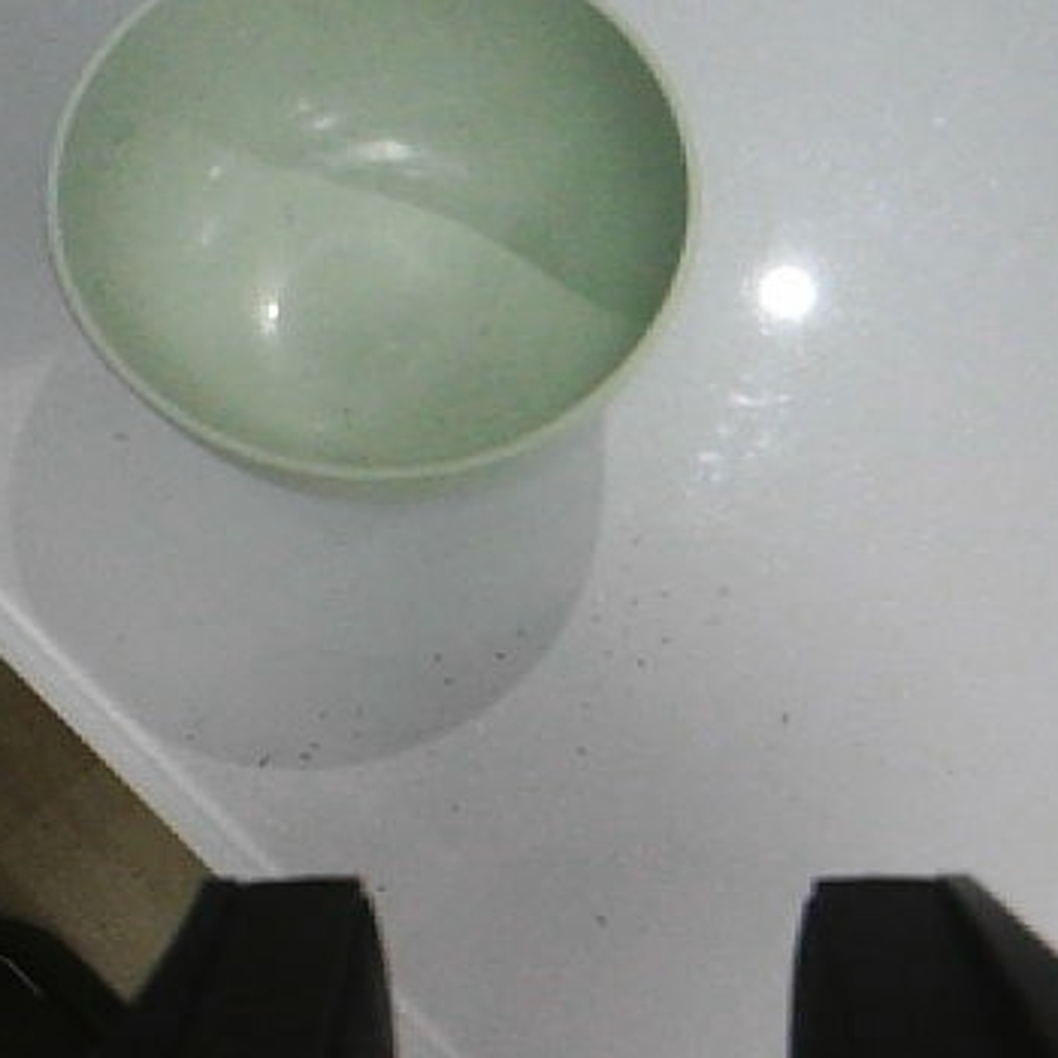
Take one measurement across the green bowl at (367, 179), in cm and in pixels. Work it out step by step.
True span ~ 12.2 cm
Edges: (49, 204), (687, 204)
Apparent span = 687 - 49 = 638 px
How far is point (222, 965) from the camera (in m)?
0.096
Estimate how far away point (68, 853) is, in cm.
100.9
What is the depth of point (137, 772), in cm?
31.8
